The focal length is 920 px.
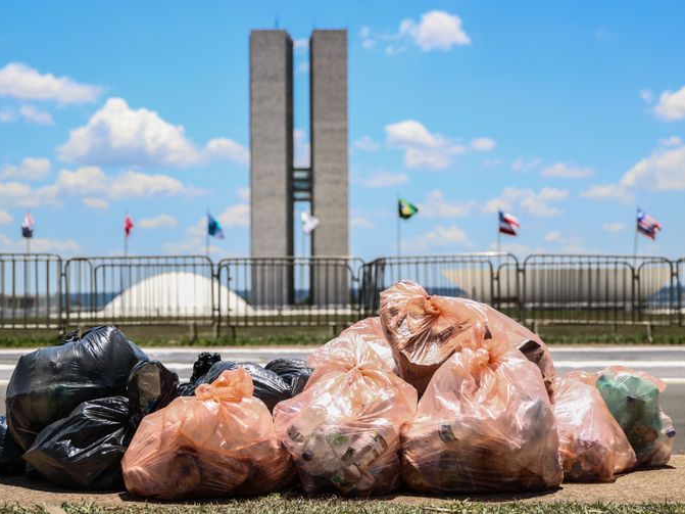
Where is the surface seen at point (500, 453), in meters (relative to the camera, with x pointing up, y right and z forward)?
(-0.96, 0.78, 4.54)

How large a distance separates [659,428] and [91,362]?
133 inches

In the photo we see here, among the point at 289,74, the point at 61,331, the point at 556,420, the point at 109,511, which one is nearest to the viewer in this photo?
the point at 109,511

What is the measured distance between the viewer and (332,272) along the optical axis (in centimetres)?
4501

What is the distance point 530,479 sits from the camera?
4.64 metres

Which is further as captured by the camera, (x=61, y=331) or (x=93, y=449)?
(x=61, y=331)

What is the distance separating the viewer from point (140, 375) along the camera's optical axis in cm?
515

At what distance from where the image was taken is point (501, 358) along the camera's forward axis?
193 inches

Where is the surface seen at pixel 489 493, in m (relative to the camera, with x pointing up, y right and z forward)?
(-1.18, 0.74, 4.63)

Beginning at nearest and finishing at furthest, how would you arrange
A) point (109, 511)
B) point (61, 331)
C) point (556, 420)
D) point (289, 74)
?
point (109, 511) < point (556, 420) < point (61, 331) < point (289, 74)

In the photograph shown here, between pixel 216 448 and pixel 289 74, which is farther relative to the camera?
pixel 289 74

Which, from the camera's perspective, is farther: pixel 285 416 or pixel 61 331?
pixel 61 331

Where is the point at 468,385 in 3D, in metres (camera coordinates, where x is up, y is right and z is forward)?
(-0.65, 0.64, 4.69)

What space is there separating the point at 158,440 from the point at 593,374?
2788mm

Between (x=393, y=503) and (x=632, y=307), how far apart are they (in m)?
13.3

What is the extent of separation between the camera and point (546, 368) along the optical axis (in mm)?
5280

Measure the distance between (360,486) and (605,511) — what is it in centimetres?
117

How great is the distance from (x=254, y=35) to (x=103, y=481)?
46972mm

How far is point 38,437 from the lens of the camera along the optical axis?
200 inches

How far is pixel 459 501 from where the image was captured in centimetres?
438

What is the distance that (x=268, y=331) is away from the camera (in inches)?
663

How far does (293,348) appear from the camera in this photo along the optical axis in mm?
14132

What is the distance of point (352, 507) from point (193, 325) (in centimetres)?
1227
